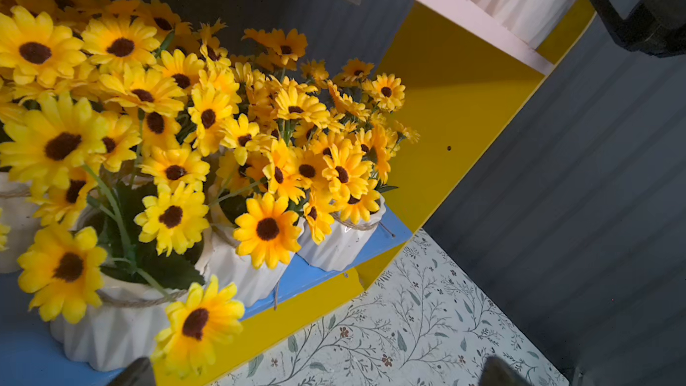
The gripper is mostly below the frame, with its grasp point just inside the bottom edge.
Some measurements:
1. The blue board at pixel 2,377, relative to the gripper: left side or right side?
left
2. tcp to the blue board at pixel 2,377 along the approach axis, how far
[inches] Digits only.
2.3
